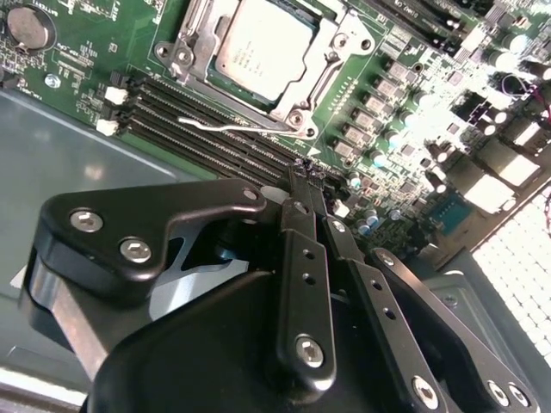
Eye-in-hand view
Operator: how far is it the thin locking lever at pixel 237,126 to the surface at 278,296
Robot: The distance from the thin locking lever at pixel 237,126 to the surface at 278,296 is 14.6 cm.
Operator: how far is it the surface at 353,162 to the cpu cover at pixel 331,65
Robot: The distance from the surface at 353,162 to the cpu cover at pixel 331,65 is 6.2 cm.
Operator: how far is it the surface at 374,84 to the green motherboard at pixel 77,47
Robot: The distance from the surface at 374,84 to the green motherboard at pixel 77,47 is 16.5 cm.
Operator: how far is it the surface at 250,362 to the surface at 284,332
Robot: The distance from the surface at 250,362 to the surface at 284,332 is 0.9 cm.
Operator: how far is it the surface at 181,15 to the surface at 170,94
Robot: The distance from the surface at 181,15 to the surface at 170,94 is 4.2 cm.
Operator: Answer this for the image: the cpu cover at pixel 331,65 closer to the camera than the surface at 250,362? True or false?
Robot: false
